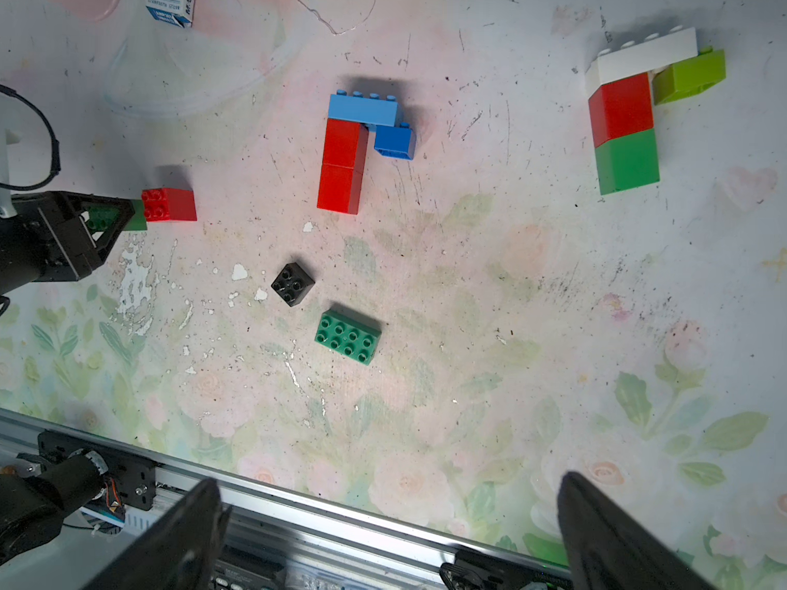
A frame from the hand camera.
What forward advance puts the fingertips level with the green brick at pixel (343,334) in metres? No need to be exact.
The axial distance from the jaws to the green brick at pixel (343,334) is 0.25m.
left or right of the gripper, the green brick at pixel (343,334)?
Relative to my fingers, the green brick at pixel (343,334) is on my left.
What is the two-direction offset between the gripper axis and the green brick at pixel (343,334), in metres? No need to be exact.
The sideways and vertical offset from the gripper's axis to the green brick at pixel (343,334) is 0.04m to the left and 0.12m down.
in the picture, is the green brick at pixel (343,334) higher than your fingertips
Yes.
